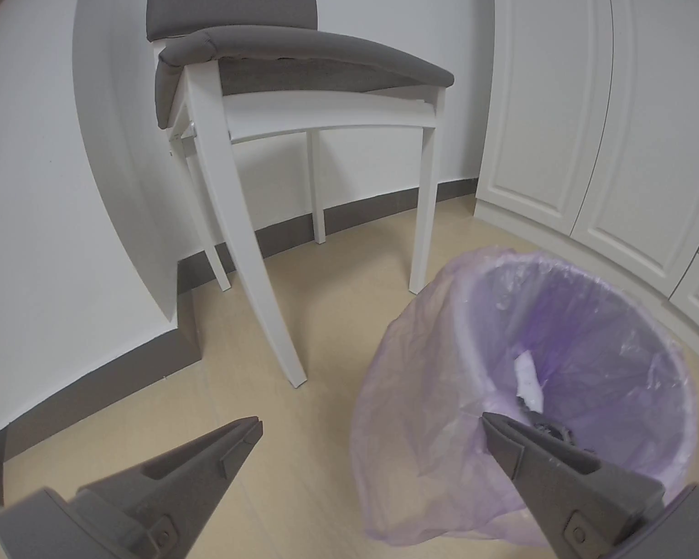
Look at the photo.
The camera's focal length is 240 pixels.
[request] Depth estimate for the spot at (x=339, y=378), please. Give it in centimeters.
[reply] 37.0 cm.
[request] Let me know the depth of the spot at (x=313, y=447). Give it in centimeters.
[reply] 27.9 cm.
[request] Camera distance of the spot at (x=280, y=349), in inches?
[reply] 11.8 in.
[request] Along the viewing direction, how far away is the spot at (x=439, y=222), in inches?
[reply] 34.4 in.
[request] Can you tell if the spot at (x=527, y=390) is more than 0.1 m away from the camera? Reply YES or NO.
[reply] YES.
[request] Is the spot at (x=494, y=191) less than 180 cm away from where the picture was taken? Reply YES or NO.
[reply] YES.
